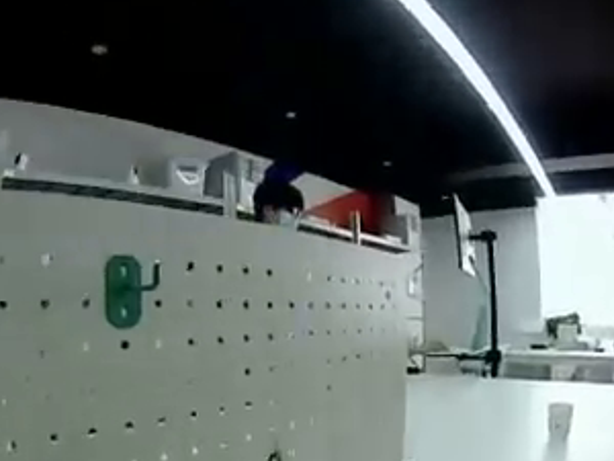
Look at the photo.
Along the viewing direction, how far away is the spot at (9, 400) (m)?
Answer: 0.179 meters
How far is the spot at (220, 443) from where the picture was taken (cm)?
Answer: 28.2 centimeters
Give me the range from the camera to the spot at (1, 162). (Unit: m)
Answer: 1.778 meters
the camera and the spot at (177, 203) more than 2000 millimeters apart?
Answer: yes
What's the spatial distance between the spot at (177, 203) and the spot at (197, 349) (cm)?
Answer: 253.3 centimeters
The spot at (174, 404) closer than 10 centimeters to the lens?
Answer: no
